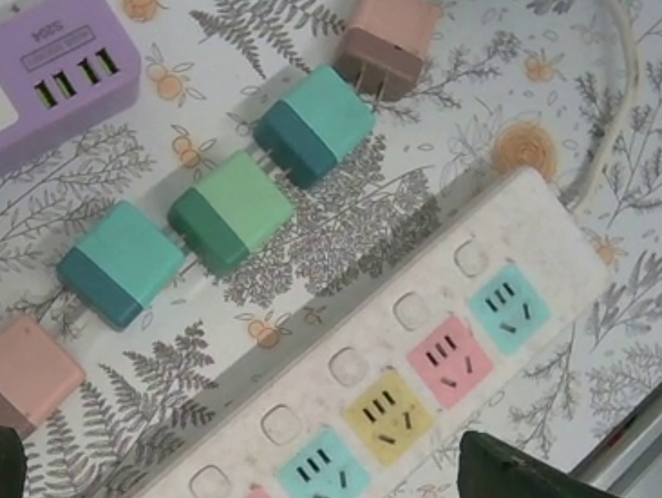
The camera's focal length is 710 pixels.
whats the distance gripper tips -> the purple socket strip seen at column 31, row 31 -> 242 millimeters
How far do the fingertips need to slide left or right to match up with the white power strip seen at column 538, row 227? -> right by 150 millimeters
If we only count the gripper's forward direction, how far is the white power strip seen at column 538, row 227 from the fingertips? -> 197 millimeters
